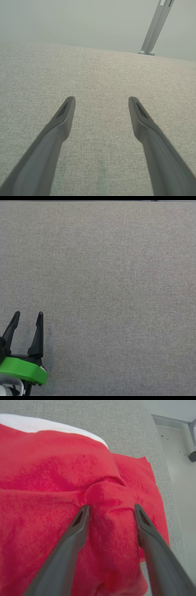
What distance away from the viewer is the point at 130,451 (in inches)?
8.71

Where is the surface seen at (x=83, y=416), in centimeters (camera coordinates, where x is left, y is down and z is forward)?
(2.3, -13.1, 21.6)

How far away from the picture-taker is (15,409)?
189 millimetres

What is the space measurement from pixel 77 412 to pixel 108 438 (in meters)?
0.065

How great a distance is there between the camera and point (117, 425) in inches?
9.06

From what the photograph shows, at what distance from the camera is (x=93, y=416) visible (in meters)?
0.221

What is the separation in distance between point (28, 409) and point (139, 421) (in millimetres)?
191

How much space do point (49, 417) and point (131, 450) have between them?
0.443 ft

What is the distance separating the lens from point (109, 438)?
21.7cm

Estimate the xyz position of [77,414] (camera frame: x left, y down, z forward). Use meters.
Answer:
(0.032, -0.133, 0.214)

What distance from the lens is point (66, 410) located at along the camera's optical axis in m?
0.211

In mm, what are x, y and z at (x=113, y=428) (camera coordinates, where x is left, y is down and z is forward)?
(-27, -119, 226)

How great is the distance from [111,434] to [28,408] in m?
0.127

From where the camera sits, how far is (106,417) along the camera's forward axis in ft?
0.752

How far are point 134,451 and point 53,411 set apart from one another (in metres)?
0.141

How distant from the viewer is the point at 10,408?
0.188 m

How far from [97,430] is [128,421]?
0.072m

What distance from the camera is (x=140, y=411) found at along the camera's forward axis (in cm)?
26.6
